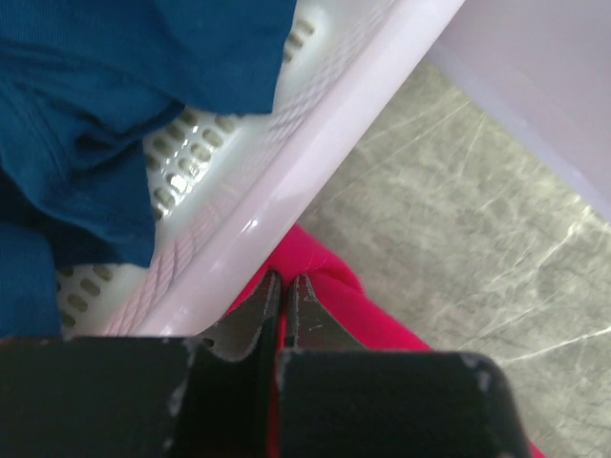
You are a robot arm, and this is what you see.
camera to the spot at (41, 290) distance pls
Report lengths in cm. 13.4 cm or so.
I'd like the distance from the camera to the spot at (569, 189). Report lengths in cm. That's 21.9 cm.
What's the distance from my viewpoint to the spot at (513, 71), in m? Approximately 0.187 m.
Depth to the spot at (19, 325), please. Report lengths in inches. The depth is 5.2 in.
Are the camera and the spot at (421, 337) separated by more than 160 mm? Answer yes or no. Yes
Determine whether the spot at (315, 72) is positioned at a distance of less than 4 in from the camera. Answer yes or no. No
